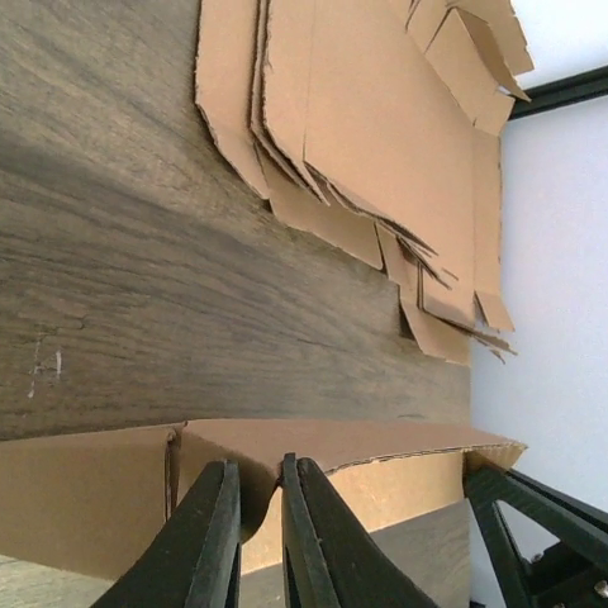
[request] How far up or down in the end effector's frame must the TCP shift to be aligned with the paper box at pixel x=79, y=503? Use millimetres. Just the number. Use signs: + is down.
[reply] 35
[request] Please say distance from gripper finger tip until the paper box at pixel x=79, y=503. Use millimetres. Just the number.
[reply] 68
